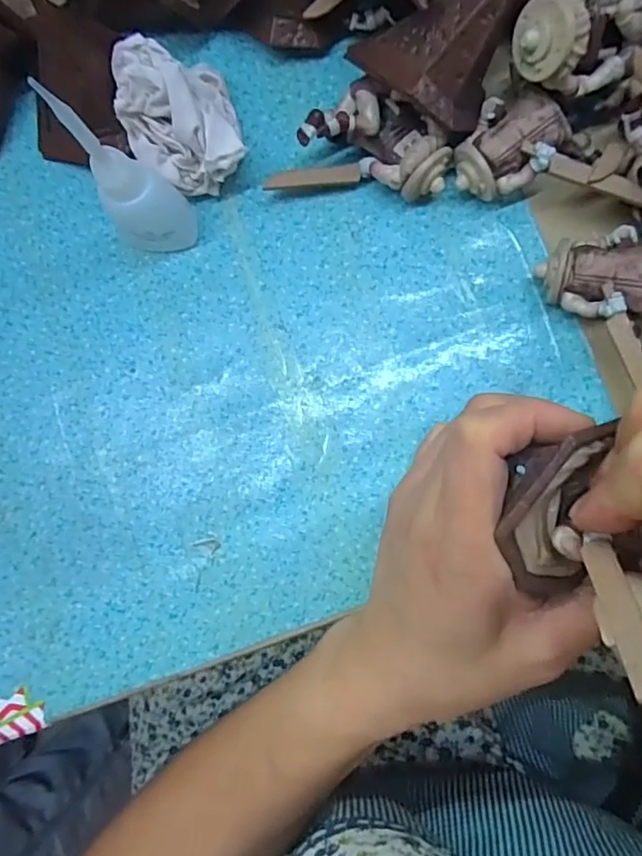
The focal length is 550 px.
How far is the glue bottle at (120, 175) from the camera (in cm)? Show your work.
Endpoints: (27, 80), (193, 246)
True size ~ 9.7 cm
Apparent size = sqrt((193 - 27)**2 + (246 - 80)**2) = 235 px
Depth = focal length * true size / apparent size = 550 * 9.7 / 235 = 22.7 cm
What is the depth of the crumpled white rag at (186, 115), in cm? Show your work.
Endpoints: (119, 41), (216, 196)
True size ~ 8.3 cm
Apparent size = sqrt((216 - 119)**2 + (196 - 41)**2) = 183 px
Depth = focal length * true size / apparent size = 550 * 8.3 / 183 = 24.9 cm
